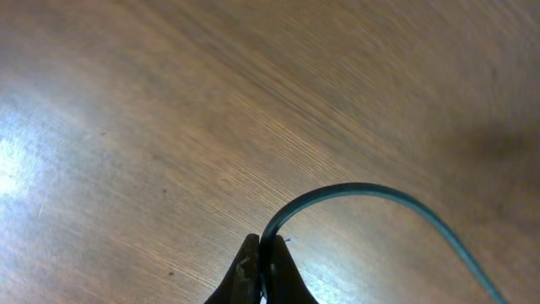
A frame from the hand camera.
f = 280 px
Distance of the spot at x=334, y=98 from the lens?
around 0.234m
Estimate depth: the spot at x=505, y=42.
around 0.239m
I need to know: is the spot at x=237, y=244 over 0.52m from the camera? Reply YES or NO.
NO
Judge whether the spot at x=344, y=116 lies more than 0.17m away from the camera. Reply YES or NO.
YES
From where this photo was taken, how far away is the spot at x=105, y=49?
around 0.210m
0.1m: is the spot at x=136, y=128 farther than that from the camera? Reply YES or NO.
YES
